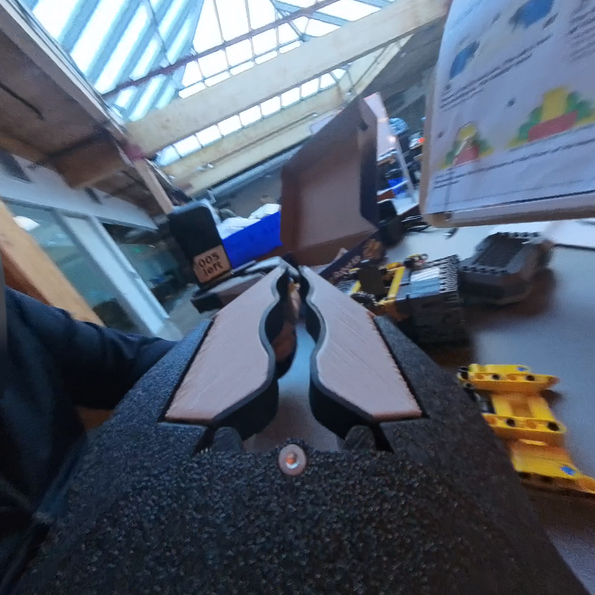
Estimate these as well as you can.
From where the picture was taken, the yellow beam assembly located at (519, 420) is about 14 centimeters away.
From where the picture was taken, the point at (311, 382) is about 7 centimeters away.
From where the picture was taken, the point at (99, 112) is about 351 centimeters away.
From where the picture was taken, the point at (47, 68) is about 263 centimeters away.
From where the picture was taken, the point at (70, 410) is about 33 centimeters away.
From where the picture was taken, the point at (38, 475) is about 25 centimeters away.
